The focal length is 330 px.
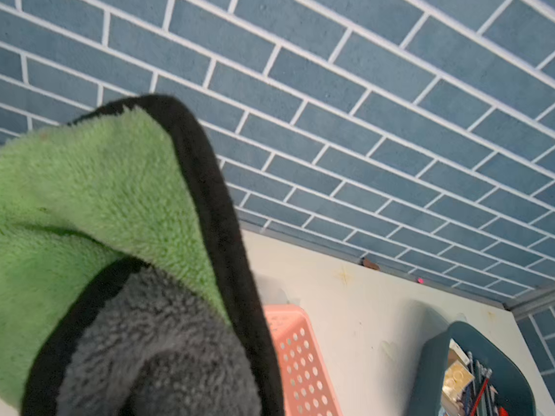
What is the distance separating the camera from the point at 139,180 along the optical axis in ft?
0.223

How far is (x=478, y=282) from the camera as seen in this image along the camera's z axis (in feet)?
2.543

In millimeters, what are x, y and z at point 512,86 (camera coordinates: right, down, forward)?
(260, -125, 455)

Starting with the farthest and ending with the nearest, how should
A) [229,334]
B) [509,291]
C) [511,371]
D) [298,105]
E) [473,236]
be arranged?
[509,291], [473,236], [511,371], [298,105], [229,334]

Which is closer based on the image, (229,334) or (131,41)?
(229,334)

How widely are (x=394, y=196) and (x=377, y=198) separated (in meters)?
0.024

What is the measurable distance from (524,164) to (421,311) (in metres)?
0.286

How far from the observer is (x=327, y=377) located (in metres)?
0.365

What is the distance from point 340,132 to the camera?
18.79 inches

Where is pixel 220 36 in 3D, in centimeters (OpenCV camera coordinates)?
(-6.6, -17.3, 37.6)

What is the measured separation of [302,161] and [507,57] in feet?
0.780

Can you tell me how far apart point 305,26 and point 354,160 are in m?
0.199

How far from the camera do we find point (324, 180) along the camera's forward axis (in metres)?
0.539

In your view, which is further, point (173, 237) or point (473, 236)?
point (473, 236)

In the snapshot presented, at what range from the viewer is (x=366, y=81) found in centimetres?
42.9

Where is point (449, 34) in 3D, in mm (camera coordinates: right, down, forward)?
(169, -163, 402)

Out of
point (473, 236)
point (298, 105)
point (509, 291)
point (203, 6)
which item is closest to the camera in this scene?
point (203, 6)

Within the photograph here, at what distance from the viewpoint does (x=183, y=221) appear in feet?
0.228

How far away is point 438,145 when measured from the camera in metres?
0.508

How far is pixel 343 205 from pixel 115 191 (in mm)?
535

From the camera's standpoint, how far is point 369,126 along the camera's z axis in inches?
18.69

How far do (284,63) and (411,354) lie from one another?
48.9 cm
